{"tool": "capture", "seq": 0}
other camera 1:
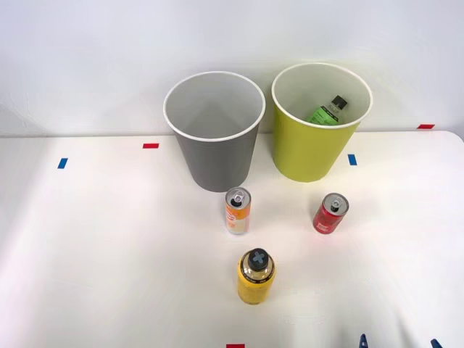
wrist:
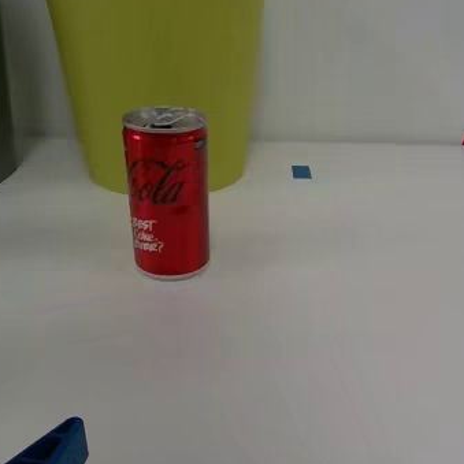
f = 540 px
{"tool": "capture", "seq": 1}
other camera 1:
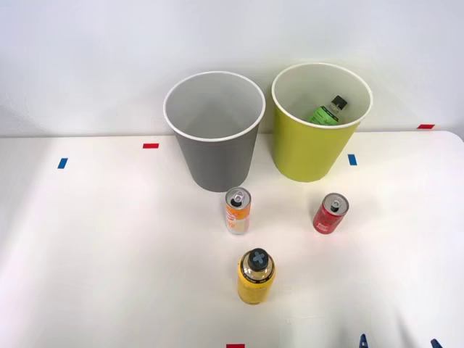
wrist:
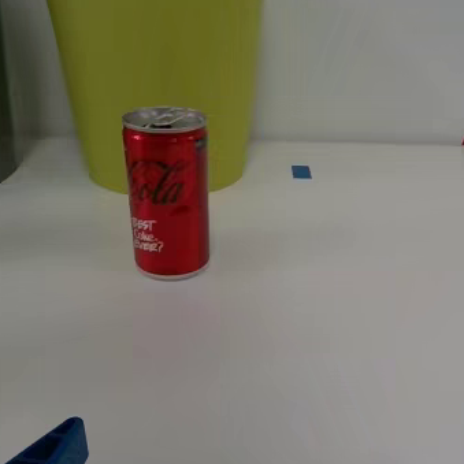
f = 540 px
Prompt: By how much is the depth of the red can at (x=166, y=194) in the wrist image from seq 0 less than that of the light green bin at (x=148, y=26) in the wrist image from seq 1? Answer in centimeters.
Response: 7.3 cm

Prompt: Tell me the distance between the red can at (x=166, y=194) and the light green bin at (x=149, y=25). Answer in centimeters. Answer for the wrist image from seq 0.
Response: ~16.0 cm

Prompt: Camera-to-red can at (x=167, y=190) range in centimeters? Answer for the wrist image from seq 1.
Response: ~32.7 cm

